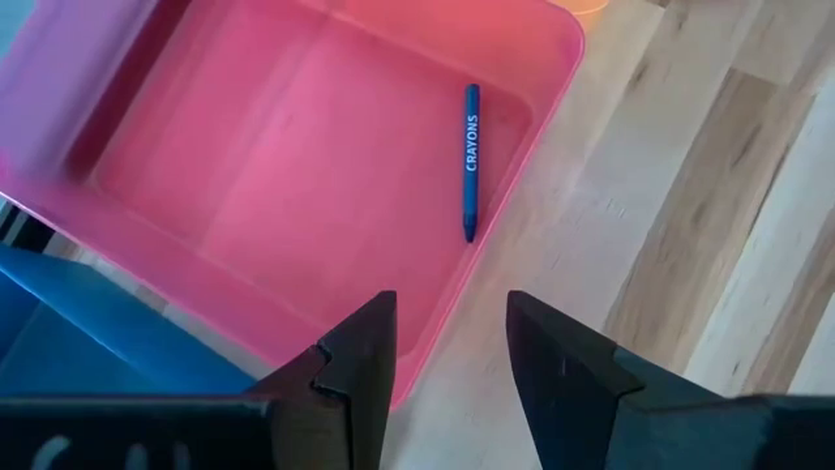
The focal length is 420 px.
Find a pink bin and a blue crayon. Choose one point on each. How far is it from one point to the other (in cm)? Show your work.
Pink bin: at (253, 178), depth ≈ 25.3 cm
Blue crayon: at (474, 112), depth ≈ 23.0 cm
Gap across the image ≈ 13.3 cm
Depth gap = 25.3 - 23.0 = 2.3 cm
Total distance = √(gap across the image² + depth gap²) = √(13.3² + 2.3²) = 13.5 cm
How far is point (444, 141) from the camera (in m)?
0.240
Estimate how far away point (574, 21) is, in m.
0.169
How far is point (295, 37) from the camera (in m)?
0.261
